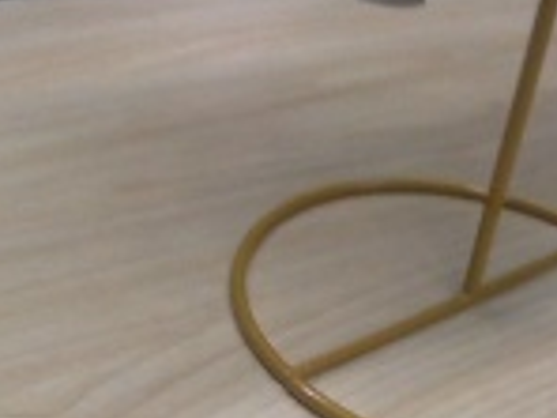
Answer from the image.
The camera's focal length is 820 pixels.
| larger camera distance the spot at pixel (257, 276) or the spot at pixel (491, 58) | the spot at pixel (491, 58) |
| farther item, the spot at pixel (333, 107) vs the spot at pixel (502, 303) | the spot at pixel (333, 107) |
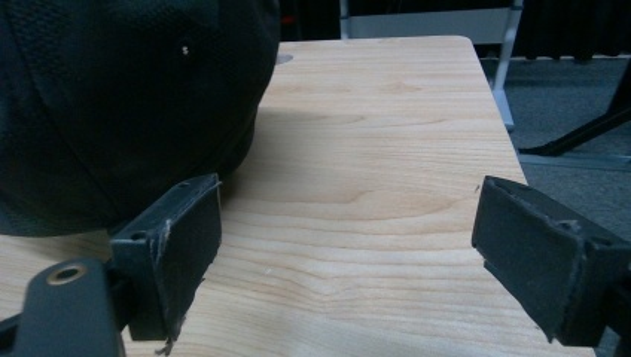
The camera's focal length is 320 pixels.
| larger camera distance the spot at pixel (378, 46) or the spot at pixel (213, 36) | the spot at pixel (378, 46) |
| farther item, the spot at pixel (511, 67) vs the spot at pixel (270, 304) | the spot at pixel (511, 67) |
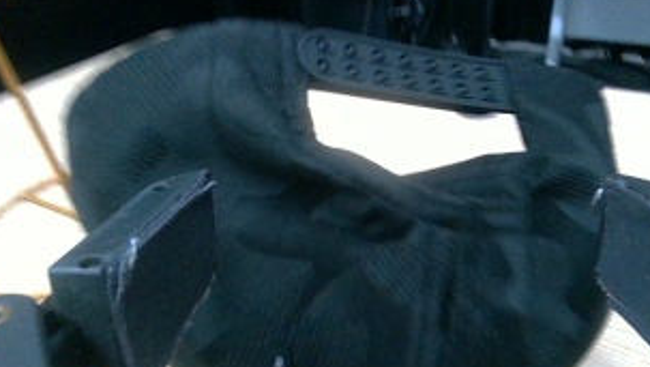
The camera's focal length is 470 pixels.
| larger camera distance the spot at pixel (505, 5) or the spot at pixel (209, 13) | the spot at pixel (505, 5) |
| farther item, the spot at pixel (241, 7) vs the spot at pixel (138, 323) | the spot at pixel (241, 7) |
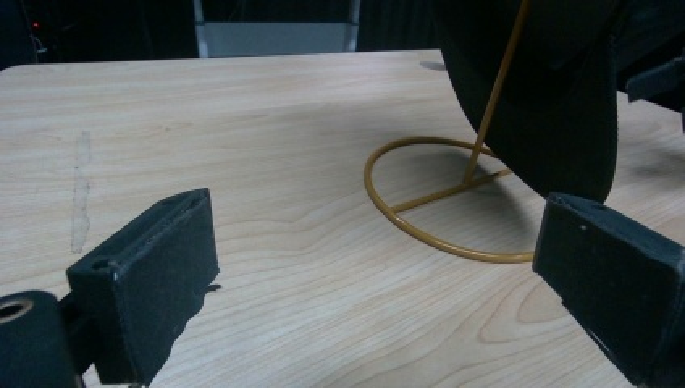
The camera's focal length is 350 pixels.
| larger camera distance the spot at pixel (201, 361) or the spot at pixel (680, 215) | the spot at pixel (680, 215) |
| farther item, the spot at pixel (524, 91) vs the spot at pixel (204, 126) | the spot at pixel (204, 126) |
